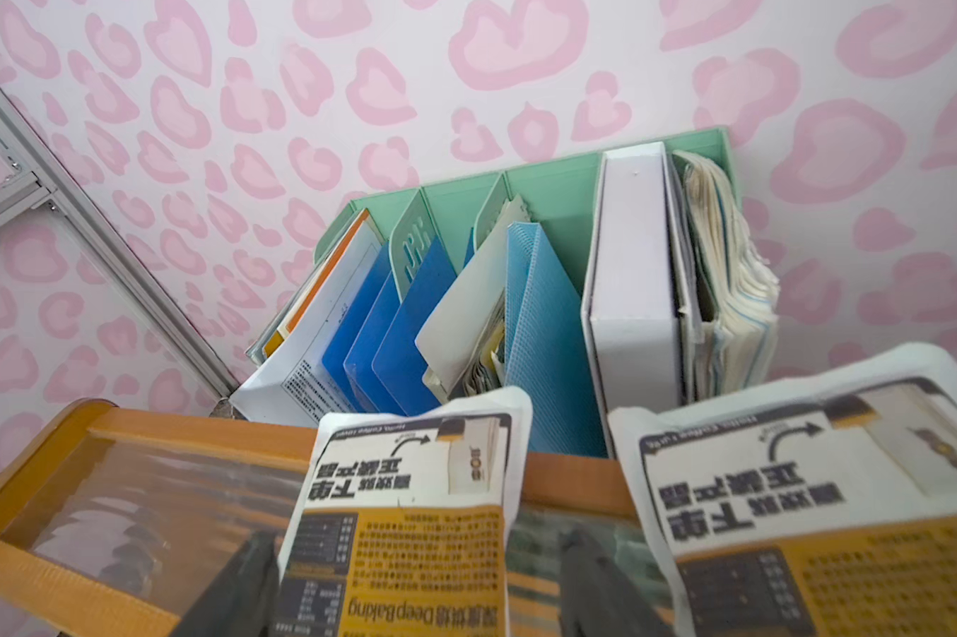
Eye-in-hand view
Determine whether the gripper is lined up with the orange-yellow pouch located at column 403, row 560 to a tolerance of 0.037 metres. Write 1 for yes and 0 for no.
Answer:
0
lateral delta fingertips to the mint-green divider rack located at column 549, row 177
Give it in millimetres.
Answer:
right: 109 millimetres
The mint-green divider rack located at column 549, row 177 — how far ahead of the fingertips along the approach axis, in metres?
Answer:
0.332 metres
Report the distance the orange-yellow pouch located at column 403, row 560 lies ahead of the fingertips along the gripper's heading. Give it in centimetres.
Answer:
3.8 centimetres
